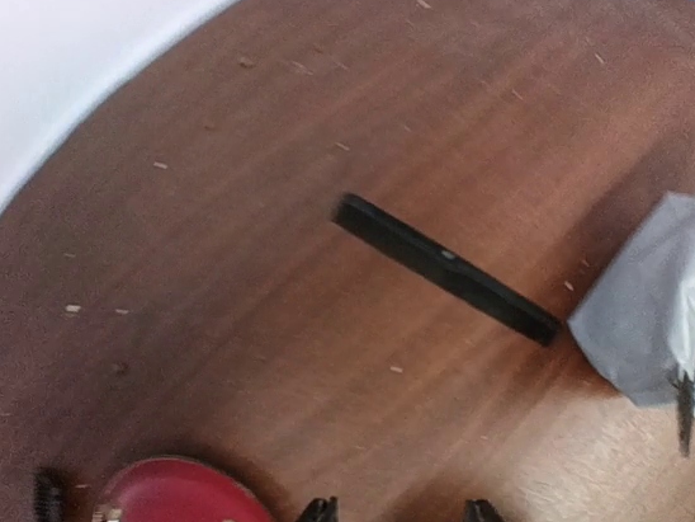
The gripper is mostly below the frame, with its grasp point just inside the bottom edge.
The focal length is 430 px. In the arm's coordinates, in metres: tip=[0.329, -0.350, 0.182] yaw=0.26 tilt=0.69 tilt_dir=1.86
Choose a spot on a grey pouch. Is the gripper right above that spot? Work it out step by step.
Grey pouch: at (665, 324)
Spot straight below the gripper: (406, 454)
Offset right in the picture ≈ 0.130 m
Offset up in the picture ≈ 0.063 m
Picture right, in the arm's axes = (cos(yaw), sin(yaw)) = (cos(0.26), sin(0.26)) = (0.966, 0.257)
Picture up, in the arm's axes = (-sin(yaw), cos(yaw)) = (-0.257, 0.966)
Move = offset right * picture right + offset up * picture up = 0.130 * (0.966, 0.257) + 0.063 * (-0.257, 0.966) = (0.109, 0.094) m
Target = tip + move = (0.329, -0.350) + (0.109, 0.094) = (0.438, -0.256) m
Length of the move = sqrt(0.109^2 + 0.094^2) = 0.144 m
Lined up (within 0.02 m)? 0.144 >= 0.02, so no
